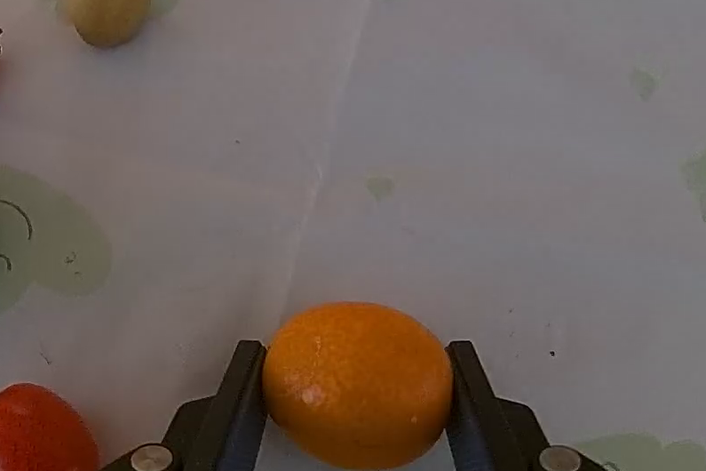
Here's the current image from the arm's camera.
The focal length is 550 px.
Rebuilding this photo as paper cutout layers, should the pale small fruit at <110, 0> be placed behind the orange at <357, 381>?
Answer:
Yes.
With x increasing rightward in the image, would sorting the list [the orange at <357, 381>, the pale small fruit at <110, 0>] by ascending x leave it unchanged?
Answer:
No.
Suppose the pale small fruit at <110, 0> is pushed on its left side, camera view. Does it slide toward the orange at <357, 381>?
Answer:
Yes.
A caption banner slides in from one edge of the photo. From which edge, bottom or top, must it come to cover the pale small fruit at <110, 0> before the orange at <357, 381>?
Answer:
Top.
